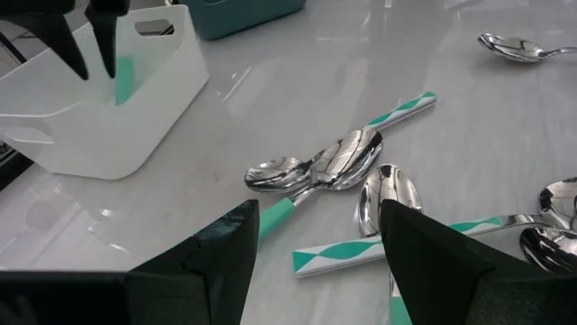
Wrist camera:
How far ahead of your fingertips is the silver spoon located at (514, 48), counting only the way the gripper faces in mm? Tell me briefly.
Roughly 187mm.

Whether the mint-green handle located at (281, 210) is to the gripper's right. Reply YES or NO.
NO.

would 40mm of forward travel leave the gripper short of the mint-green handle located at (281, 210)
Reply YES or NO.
YES.

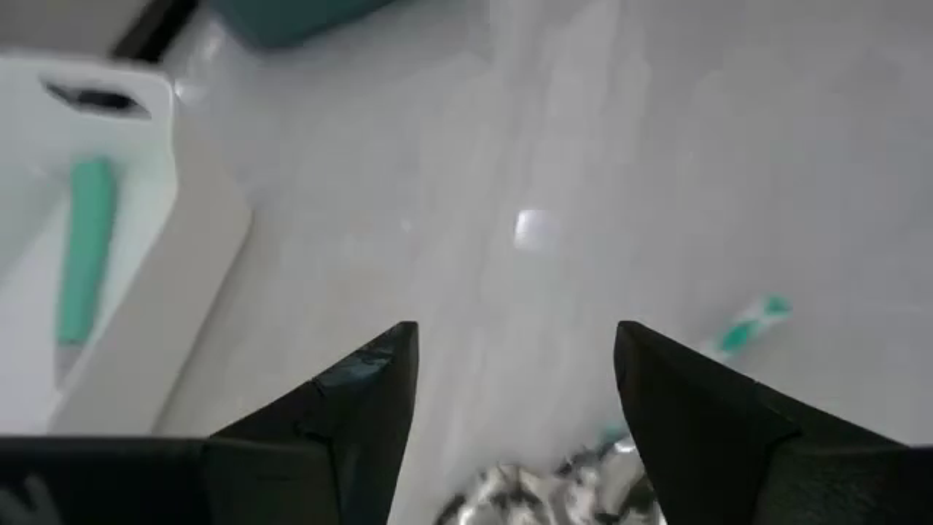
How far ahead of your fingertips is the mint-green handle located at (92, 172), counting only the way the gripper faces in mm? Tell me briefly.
Roughly 161mm.

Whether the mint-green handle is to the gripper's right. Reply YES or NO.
NO.

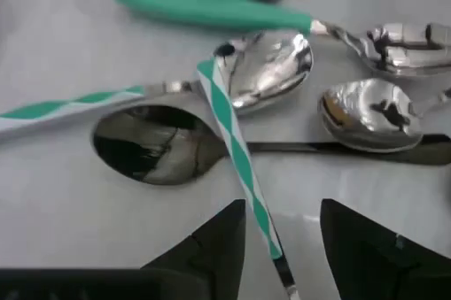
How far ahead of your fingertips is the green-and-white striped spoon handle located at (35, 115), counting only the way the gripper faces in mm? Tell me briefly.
Roughly 39mm.

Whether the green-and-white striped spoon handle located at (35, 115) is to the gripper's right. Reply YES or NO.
NO.

